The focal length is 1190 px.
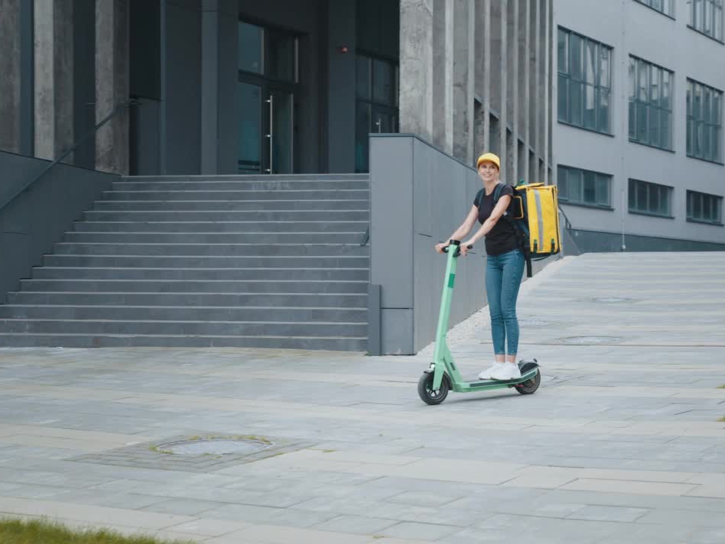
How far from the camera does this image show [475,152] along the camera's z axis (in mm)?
19867

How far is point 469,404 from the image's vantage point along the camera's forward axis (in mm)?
9568

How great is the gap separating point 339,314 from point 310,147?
16199 mm

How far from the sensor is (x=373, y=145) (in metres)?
13.7

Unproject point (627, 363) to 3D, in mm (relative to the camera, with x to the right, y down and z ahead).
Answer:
(2792, 965, 12503)

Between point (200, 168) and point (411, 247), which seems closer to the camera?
point (411, 247)

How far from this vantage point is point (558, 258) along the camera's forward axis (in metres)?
29.0

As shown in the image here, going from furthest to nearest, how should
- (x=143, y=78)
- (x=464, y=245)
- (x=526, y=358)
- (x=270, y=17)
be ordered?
(x=270, y=17)
(x=143, y=78)
(x=526, y=358)
(x=464, y=245)

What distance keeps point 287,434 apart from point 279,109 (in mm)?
22163

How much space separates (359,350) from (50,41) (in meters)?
7.35

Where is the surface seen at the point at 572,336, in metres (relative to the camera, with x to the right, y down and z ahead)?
(2.75, 0.84, 15.53)

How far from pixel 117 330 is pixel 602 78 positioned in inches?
1229

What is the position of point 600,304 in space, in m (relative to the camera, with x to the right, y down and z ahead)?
(3.89, 0.54, 19.43)

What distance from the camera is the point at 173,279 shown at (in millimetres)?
16301

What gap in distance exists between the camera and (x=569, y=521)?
5.23 m

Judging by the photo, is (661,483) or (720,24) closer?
(661,483)

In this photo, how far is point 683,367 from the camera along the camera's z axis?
1197 centimetres

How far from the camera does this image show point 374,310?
45.0 feet

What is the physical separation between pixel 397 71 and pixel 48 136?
1651cm

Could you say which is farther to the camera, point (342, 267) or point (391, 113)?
point (391, 113)

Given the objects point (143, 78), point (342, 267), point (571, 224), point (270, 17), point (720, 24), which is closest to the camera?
point (342, 267)

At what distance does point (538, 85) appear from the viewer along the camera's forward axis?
3007 cm

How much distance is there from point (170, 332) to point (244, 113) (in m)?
13.9
